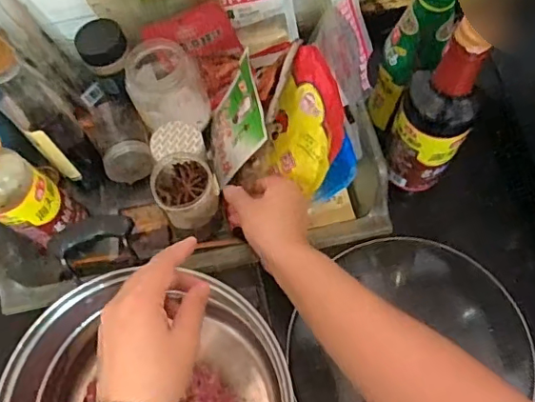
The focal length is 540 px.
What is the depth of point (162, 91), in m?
0.606
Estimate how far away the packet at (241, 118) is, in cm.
60.4
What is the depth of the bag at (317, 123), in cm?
56.4
